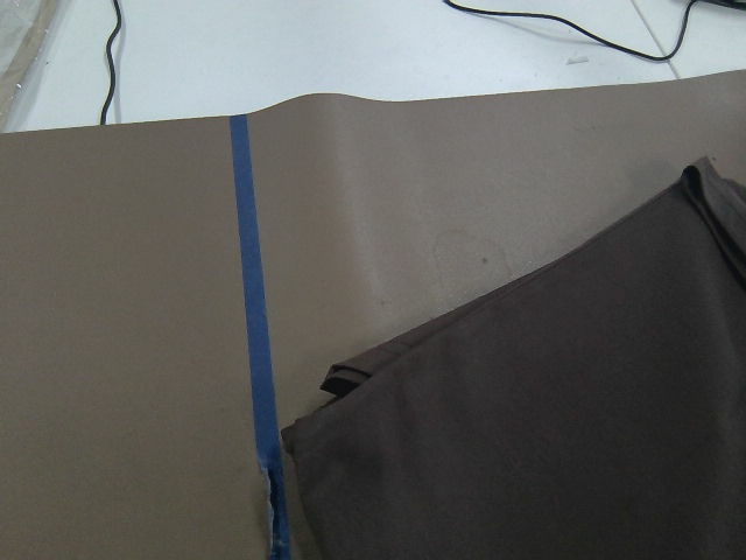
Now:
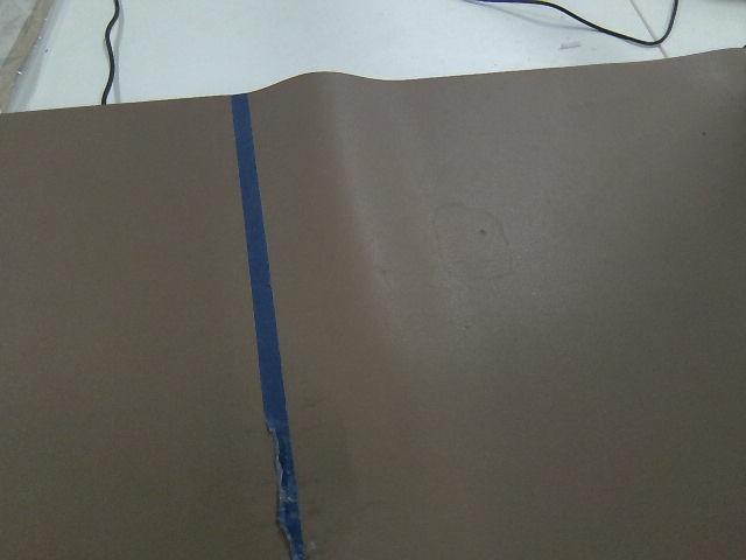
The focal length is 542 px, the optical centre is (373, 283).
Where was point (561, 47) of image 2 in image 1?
[568, 62]
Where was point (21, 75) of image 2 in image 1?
[21, 88]
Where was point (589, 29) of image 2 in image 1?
[597, 44]
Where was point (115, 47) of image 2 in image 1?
[117, 59]
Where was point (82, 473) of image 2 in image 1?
[68, 512]
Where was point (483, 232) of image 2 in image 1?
[484, 261]
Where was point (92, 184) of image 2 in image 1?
[86, 208]
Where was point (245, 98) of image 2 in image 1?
[244, 119]
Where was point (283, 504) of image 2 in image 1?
[274, 548]
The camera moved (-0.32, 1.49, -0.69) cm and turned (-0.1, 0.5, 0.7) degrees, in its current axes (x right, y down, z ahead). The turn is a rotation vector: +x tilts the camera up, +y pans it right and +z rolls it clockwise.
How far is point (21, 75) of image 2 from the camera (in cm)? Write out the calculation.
Same point in image 1: (21, 88)
Lens distortion: small
With the camera's turn undone = (21, 88) rotated by (0.1, -0.5, -0.7) degrees = (12, 90)
Shift in y = 90 - 75 = 15 px
Pixels from centre = 90 - 283 = -193 px
Depth = (focal length * move down - pixels from centre * move ahead) / shift = (542 * 1.49 - (-193) * (-0.69)) / 15 = (807.58 - 133.17) / 15 = 674.41 / 15 = 45.0 cm
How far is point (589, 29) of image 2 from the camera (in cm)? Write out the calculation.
Same point in image 1: (597, 44)
Lens distortion: small
With the camera's turn undone = (597, 44) rotated by (0.1, -0.5, -0.7) degrees = (589, 41)
Shift in y = 41 - 29 = 12 px
Pixels from centre = 41 - 283 = -242 px
Depth = (focal length * move down - pixels from centre * move ahead) / shift = (542 * 1.49 - (-242) * (-0.69)) / 12 = (807.58 - 166.98) / 12 = 640.6 / 12 = 53.4 cm
